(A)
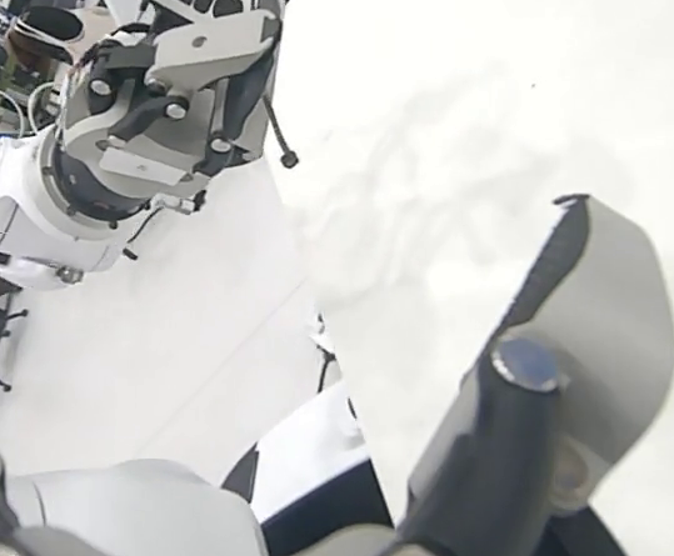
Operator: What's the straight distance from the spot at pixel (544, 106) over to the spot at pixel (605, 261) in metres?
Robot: 0.252
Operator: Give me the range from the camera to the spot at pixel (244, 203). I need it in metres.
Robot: 1.914
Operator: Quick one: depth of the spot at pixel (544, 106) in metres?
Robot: 0.318
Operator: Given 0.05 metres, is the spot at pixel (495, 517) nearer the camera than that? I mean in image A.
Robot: No
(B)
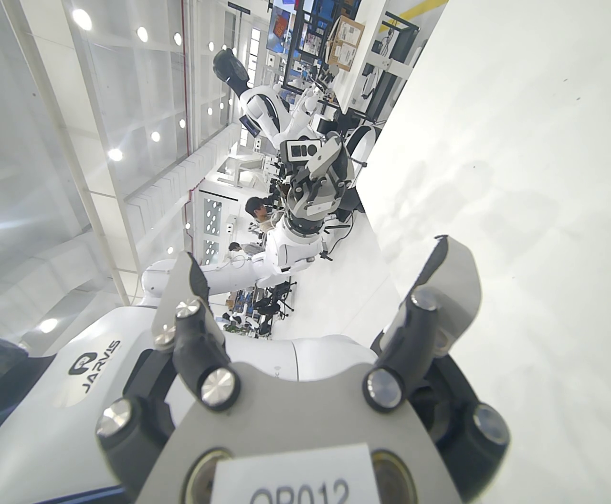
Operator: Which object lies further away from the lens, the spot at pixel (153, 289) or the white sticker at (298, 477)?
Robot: spot at pixel (153, 289)
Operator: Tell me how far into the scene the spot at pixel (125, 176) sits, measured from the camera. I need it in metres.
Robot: 3.840
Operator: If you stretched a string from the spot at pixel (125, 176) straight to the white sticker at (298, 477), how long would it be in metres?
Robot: 5.197
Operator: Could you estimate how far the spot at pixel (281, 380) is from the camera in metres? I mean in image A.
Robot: 1.530
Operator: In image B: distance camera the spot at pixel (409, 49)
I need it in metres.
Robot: 1.872
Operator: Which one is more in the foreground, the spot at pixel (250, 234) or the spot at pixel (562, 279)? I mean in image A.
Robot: spot at pixel (562, 279)
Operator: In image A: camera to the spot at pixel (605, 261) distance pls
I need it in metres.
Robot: 0.093
